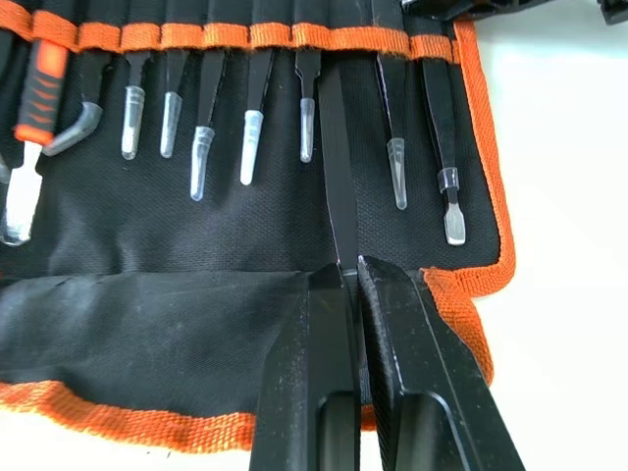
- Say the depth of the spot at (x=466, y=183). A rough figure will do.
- 5 inches.
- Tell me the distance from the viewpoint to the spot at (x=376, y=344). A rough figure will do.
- 3 inches.
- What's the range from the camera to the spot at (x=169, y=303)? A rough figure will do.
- 4 inches.
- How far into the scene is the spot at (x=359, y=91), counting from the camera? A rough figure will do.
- 6 inches.
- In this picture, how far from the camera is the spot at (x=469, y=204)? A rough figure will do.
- 5 inches.
